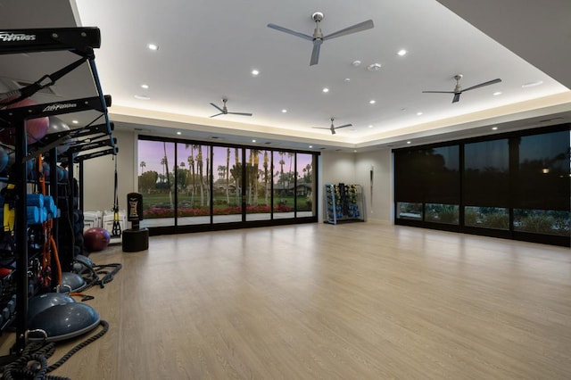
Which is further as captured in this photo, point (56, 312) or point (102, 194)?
point (102, 194)

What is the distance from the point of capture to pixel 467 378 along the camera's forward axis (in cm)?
204

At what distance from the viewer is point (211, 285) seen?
3973mm

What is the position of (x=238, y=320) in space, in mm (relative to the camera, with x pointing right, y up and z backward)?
(-489, -1366, -2941)

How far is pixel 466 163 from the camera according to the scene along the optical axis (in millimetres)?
8766

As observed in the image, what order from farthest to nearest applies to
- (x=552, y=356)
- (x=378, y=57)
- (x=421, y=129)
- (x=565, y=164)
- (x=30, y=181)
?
(x=421, y=129) → (x=565, y=164) → (x=378, y=57) → (x=30, y=181) → (x=552, y=356)

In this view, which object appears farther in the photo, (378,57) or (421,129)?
(421,129)

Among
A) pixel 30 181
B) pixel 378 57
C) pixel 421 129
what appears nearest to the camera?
pixel 30 181

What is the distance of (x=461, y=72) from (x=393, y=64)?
131 centimetres

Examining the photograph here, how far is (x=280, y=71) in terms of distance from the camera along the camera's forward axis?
16.2ft

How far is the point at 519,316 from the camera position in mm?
3045

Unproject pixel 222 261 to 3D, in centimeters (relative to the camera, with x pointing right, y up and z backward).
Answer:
(-118, -134, -526)

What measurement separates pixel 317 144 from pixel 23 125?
8.52 meters

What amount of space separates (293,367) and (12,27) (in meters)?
4.25

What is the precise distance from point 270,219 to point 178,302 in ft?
23.2

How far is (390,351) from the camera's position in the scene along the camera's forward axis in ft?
7.84

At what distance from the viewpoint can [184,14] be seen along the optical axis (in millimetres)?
3314

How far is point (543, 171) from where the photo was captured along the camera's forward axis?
7.14m

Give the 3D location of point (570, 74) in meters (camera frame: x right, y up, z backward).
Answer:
(4.06, 1.64, -4.01)

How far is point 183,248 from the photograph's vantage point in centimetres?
643

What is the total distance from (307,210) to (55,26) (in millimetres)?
9736

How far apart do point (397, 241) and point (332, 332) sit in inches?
209
